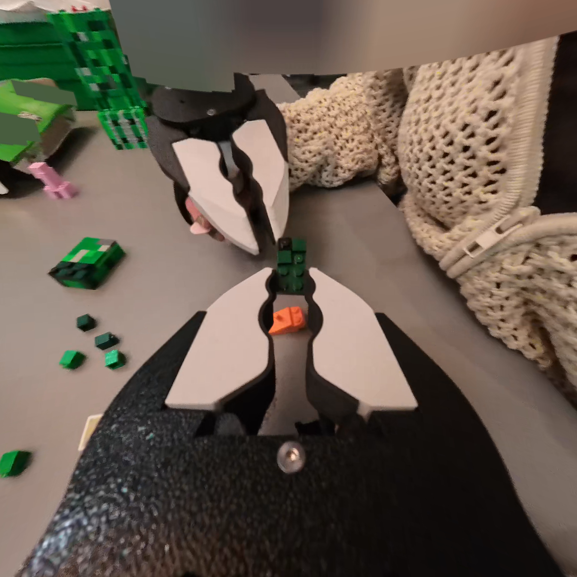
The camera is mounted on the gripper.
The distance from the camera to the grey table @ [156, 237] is 256 mm.
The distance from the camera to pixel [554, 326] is 123 mm.
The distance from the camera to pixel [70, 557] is 38 mm.
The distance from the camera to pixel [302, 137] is 263 mm.
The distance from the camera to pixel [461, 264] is 146 mm.
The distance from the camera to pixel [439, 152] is 145 mm.
